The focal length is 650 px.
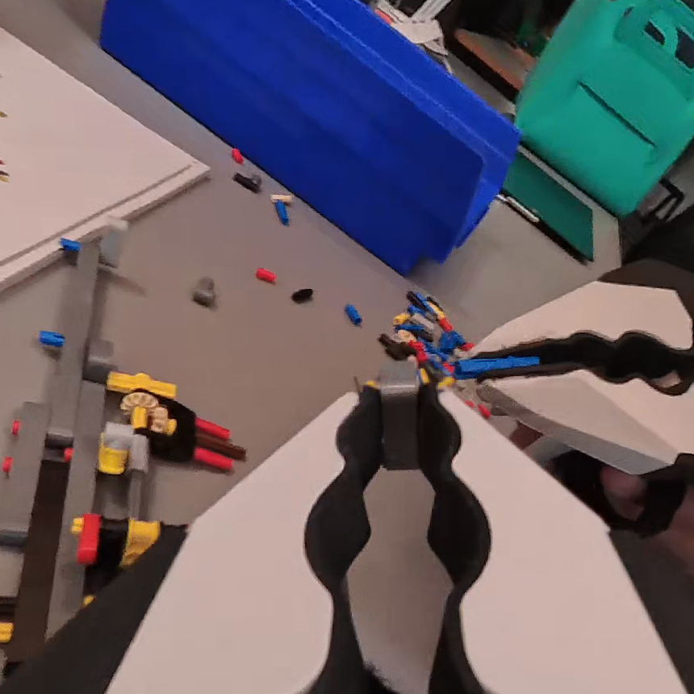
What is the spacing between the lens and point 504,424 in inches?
15.29

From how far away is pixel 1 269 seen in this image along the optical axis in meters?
0.28

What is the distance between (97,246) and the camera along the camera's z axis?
312 mm

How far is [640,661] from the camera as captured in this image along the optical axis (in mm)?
67

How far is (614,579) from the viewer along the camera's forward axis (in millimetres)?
80

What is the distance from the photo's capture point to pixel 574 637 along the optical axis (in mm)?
71

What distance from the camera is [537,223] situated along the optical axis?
866 mm

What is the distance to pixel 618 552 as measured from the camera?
8.3cm

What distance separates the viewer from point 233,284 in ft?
1.21
